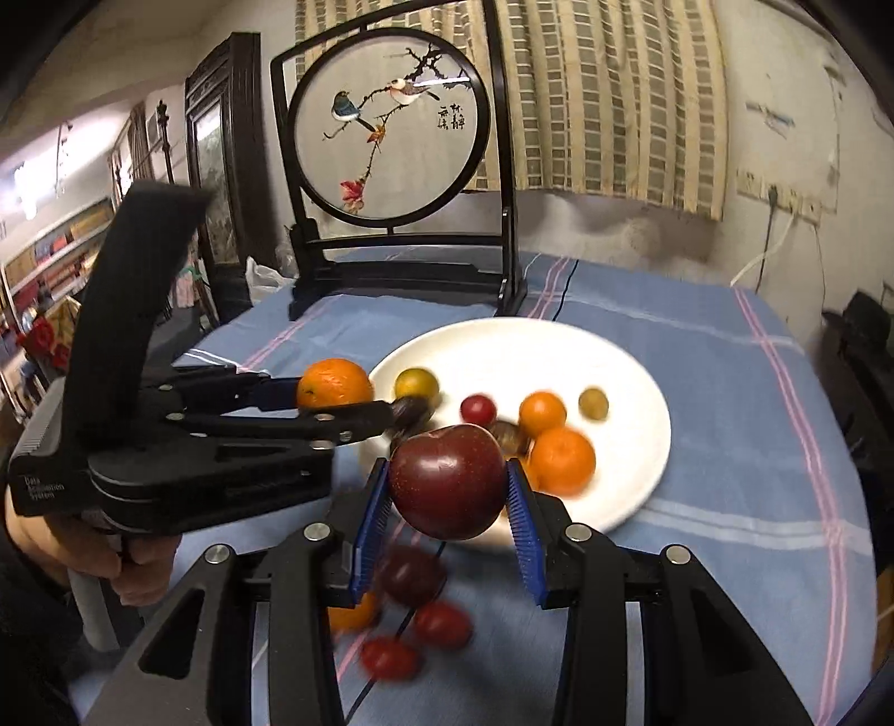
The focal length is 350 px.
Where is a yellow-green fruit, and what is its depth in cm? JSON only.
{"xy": [417, 381], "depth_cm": 28.2}
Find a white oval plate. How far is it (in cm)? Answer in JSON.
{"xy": [507, 359], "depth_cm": 34.9}
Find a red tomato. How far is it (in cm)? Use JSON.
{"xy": [386, 659], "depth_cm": 12.7}
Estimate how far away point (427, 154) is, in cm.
36.6
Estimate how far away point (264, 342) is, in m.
0.450
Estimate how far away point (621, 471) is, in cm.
22.4
